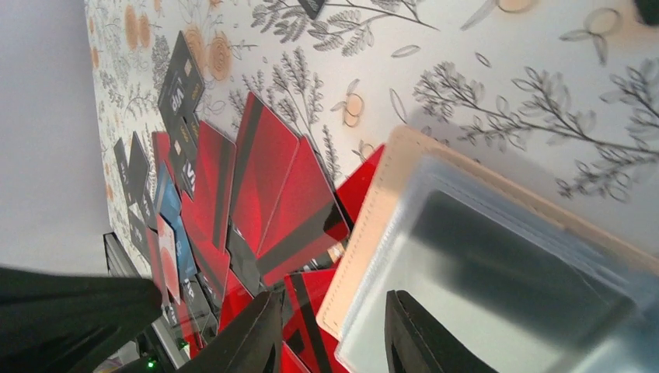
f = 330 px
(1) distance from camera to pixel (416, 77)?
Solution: Somewhere near 116mm.
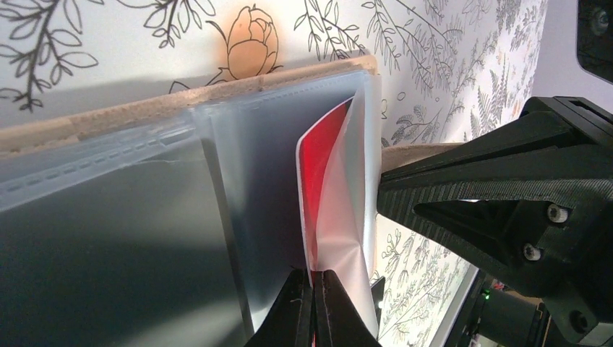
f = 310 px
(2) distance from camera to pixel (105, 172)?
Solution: Somewhere near 57mm.
